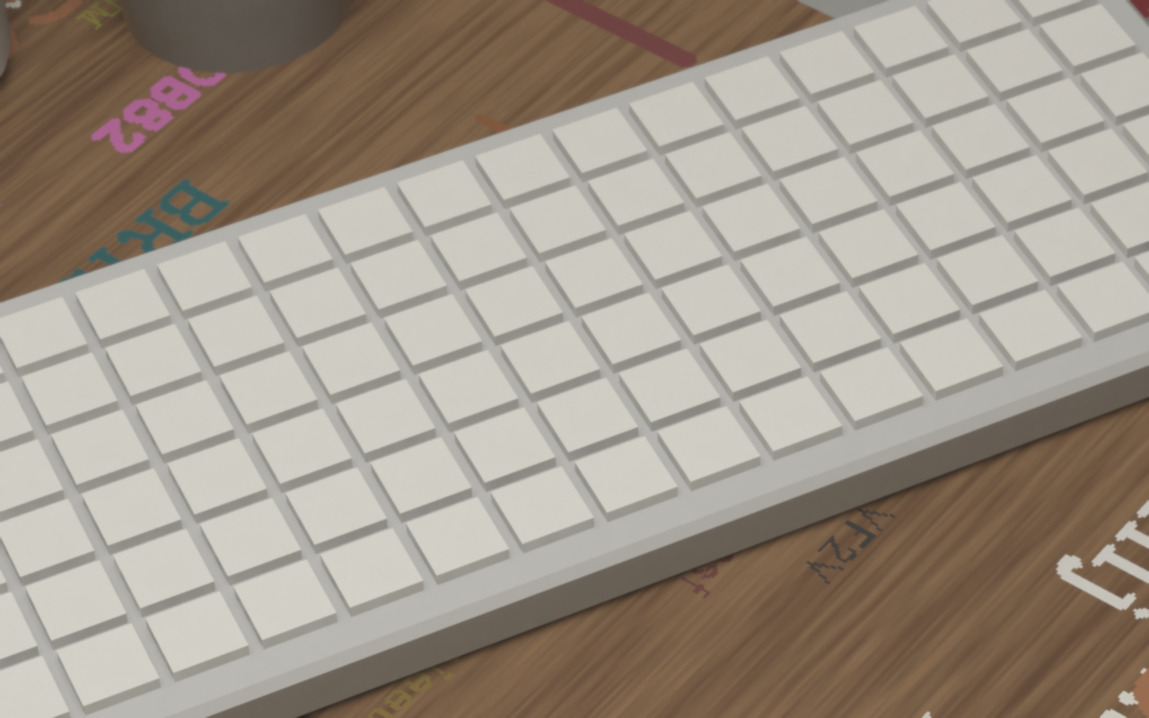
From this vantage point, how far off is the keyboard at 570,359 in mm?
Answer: 870 mm
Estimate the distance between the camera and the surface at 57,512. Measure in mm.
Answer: 845 mm
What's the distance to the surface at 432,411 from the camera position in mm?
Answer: 865 mm
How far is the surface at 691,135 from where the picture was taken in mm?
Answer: 918 mm
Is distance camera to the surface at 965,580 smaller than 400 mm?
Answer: No
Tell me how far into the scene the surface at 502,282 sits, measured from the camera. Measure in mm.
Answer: 887 mm
